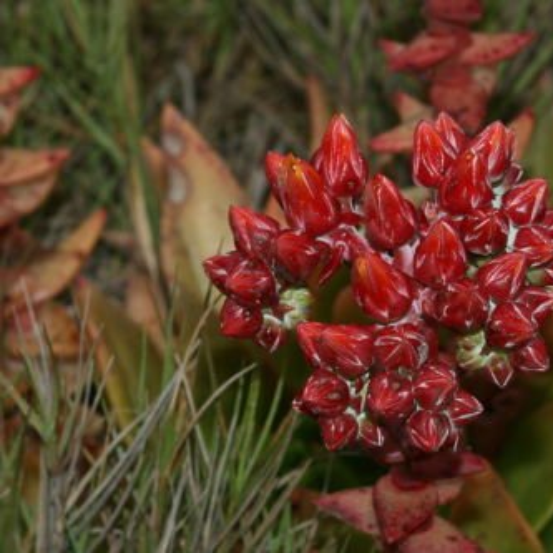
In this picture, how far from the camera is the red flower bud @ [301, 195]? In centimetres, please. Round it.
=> 40cm
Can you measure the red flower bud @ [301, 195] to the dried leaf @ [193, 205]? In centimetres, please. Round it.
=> 11cm
